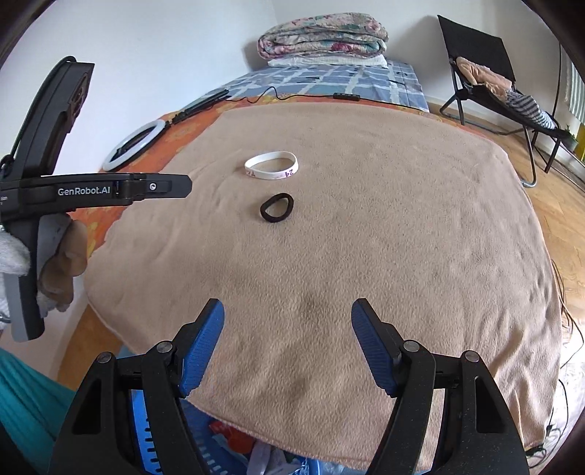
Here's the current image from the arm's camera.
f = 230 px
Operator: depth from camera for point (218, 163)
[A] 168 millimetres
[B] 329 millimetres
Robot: [B] 329 millimetres
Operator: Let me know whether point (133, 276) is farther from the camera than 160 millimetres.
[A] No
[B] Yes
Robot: [B] Yes
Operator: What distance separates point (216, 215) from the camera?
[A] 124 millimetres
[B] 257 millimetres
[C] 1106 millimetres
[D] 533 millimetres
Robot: [B] 257 millimetres
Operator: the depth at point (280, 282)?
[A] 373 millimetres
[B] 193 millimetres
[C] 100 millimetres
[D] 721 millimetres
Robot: [B] 193 millimetres
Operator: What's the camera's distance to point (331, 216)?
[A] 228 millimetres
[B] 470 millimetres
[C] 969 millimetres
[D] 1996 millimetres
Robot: [A] 228 millimetres
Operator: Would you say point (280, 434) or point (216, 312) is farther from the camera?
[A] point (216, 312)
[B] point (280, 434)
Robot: [B] point (280, 434)
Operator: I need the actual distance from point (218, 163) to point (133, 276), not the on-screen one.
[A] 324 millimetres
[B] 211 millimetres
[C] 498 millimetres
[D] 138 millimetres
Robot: [B] 211 millimetres
